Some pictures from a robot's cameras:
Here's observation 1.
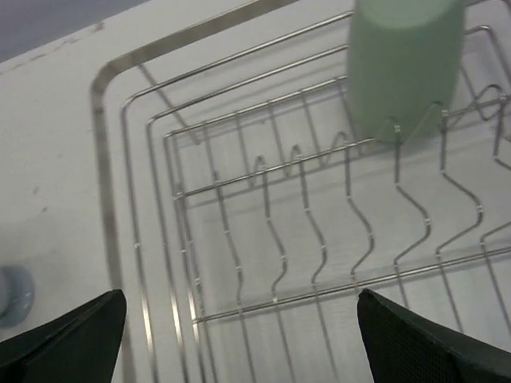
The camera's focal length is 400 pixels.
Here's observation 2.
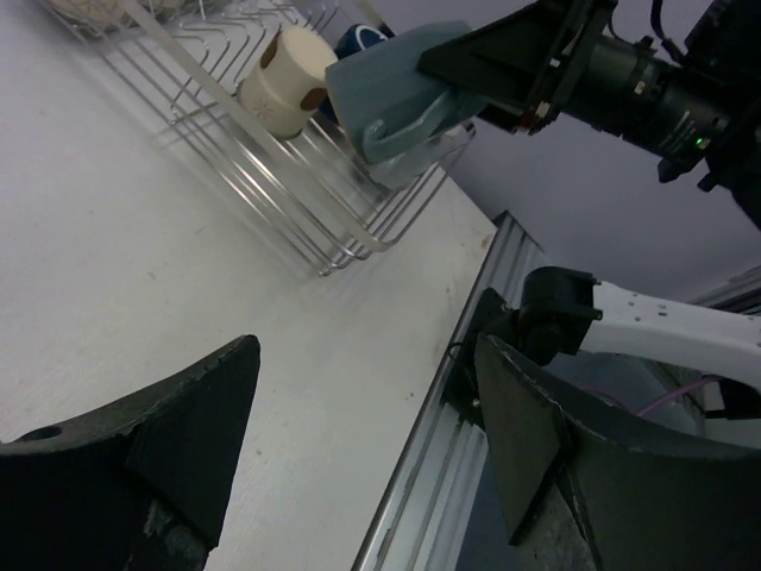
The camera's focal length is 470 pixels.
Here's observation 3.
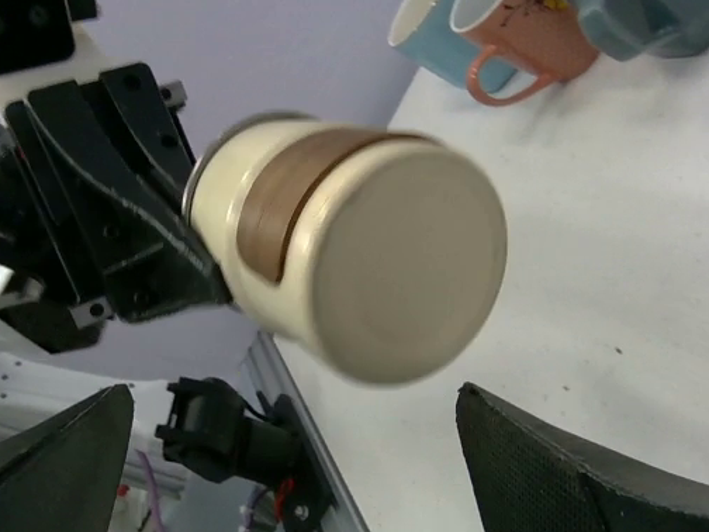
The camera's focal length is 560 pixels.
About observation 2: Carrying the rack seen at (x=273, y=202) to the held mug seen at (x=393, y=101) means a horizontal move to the right in the frame.
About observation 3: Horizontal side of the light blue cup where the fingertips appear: left
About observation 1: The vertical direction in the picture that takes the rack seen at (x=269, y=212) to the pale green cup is up.
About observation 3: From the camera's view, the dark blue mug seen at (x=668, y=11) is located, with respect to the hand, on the right.
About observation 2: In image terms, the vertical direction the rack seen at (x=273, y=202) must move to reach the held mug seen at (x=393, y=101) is up.
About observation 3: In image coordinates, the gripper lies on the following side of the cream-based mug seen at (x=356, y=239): left.
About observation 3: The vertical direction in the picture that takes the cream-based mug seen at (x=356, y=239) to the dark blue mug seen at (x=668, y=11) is up.
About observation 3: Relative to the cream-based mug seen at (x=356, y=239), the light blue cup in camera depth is farther.
